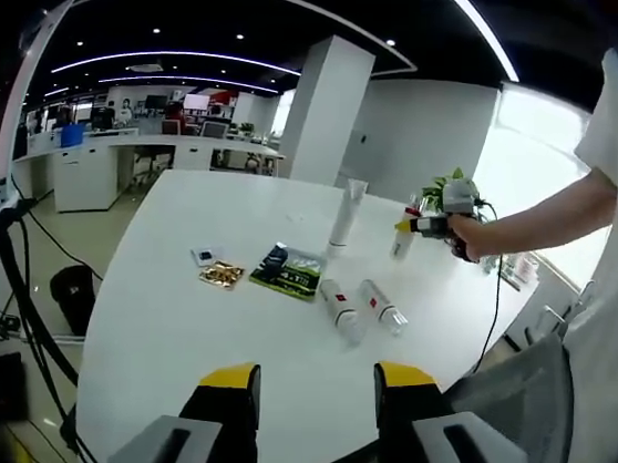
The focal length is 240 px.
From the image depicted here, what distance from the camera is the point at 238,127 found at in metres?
4.973

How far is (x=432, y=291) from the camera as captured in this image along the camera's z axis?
51.2 cm

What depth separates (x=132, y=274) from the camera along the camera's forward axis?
11.88 inches

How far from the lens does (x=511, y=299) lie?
62.4 cm

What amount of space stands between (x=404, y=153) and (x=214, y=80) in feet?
17.429

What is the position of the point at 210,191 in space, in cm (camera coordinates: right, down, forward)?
(-34.3, -14.8, 76.5)

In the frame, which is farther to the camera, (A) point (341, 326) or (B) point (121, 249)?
(B) point (121, 249)

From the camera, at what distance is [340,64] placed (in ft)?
7.919

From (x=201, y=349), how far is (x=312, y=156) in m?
2.900

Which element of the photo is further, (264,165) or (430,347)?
(264,165)

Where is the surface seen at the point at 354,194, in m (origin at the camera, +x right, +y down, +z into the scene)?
(0.097, -0.080, 0.489)

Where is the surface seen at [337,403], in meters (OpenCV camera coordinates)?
(0.031, 0.191, 0.209)

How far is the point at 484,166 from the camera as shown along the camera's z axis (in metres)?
2.001

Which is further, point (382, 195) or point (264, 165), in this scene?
point (264, 165)

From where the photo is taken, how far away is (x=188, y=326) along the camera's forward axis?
0.256m

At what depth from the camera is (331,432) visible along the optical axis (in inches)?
6.81

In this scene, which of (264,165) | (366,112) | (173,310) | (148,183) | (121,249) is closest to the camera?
(173,310)

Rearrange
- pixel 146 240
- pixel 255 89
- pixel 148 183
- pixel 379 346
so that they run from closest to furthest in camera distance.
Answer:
1. pixel 379 346
2. pixel 146 240
3. pixel 148 183
4. pixel 255 89

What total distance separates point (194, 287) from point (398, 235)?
42.5 cm

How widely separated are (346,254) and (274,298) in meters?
0.269

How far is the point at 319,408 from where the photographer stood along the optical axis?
200 mm

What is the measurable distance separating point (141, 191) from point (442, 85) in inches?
167.61

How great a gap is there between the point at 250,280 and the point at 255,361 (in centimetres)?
16.1
